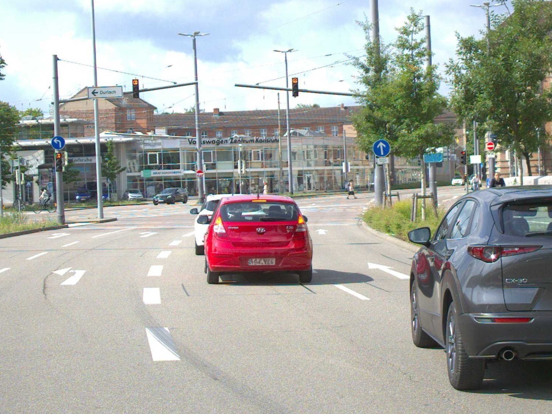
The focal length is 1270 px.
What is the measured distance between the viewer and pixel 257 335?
1341 centimetres

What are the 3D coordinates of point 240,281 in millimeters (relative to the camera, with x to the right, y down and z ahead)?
(-596, 1230, 21213)

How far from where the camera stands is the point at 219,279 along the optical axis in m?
21.9

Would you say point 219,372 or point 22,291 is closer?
point 219,372

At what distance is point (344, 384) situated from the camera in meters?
10.0

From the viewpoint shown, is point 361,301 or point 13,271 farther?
point 13,271

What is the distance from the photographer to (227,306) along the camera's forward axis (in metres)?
16.9

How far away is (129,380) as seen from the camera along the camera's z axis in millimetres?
10227

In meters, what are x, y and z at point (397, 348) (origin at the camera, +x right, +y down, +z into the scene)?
(1.17, 1.35, 12.22)

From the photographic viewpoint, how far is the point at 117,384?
10075mm

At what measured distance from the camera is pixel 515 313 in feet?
28.1

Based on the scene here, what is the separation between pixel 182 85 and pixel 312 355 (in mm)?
43612

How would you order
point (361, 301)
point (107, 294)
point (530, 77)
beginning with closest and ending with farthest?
point (361, 301) < point (107, 294) < point (530, 77)

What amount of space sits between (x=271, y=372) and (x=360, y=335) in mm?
2830

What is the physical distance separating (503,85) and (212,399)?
14.5 m

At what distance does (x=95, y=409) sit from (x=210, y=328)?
17.4ft

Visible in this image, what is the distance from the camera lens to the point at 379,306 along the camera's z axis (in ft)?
54.6

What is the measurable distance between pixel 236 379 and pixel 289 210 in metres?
10.6

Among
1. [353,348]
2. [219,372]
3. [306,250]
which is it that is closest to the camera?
[219,372]

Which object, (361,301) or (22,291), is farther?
(22,291)

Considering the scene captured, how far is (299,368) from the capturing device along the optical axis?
10942 mm

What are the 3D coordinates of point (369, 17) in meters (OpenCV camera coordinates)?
(3.42, -6.89, 46.66)

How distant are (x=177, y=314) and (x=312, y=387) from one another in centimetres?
604
